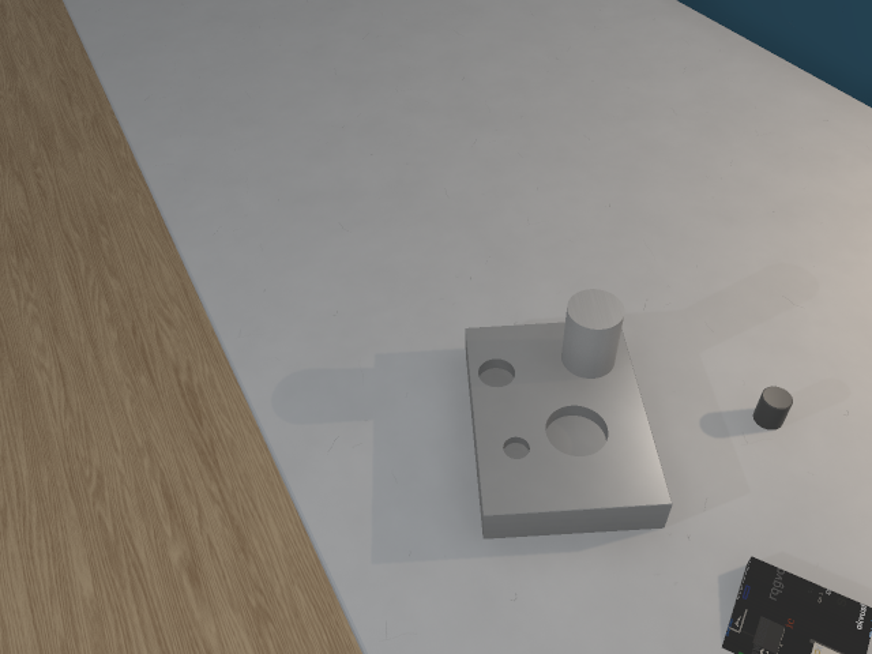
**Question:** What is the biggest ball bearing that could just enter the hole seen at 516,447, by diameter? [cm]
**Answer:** 2.1

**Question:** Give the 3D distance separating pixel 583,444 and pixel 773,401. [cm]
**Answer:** 16.3

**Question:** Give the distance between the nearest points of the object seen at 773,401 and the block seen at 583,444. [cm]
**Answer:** 10.0

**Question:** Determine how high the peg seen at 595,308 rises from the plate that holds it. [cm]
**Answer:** 6.1

